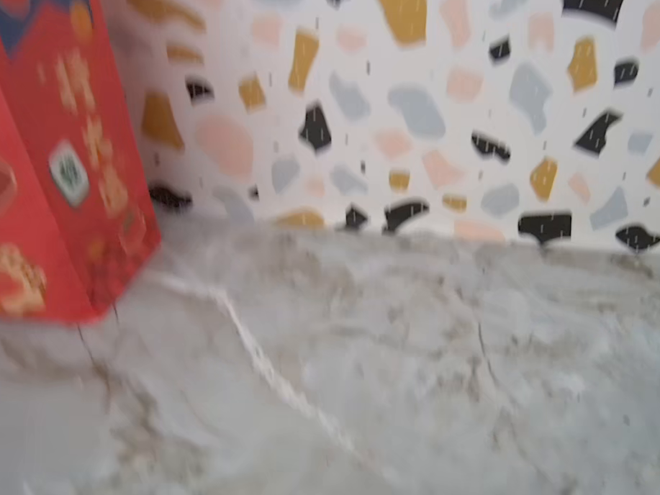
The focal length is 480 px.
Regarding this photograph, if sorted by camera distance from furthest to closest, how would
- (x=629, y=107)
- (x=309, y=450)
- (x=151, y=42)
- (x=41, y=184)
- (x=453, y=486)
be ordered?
(x=151, y=42) > (x=629, y=107) > (x=41, y=184) > (x=309, y=450) > (x=453, y=486)

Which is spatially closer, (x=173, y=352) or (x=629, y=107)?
(x=173, y=352)

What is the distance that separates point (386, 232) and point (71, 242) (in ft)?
0.938

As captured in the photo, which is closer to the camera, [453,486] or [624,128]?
[453,486]

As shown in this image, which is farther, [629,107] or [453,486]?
[629,107]

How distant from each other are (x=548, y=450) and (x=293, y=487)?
0.150 meters

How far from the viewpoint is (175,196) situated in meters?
0.549

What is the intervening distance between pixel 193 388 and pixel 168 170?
27.5 centimetres

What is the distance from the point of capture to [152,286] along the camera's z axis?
42.2cm

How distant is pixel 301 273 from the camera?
43.0 centimetres

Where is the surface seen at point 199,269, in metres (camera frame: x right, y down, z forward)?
(-0.108, 0.020, 0.440)

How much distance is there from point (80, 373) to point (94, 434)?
5.8 centimetres

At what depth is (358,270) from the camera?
16.97 inches

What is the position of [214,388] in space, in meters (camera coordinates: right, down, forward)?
(-0.073, 0.087, 0.323)

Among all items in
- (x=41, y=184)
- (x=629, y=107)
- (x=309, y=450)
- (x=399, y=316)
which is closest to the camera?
(x=309, y=450)

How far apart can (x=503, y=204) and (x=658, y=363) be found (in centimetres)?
21.6

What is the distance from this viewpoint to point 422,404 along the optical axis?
0.979 feet

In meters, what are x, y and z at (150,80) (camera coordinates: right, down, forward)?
(-0.161, -0.141, 0.498)

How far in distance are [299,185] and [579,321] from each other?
0.300 metres

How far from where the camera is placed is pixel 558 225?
19.07 inches

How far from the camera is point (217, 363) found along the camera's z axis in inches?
13.47

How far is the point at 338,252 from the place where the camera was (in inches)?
17.91

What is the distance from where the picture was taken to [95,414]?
310mm
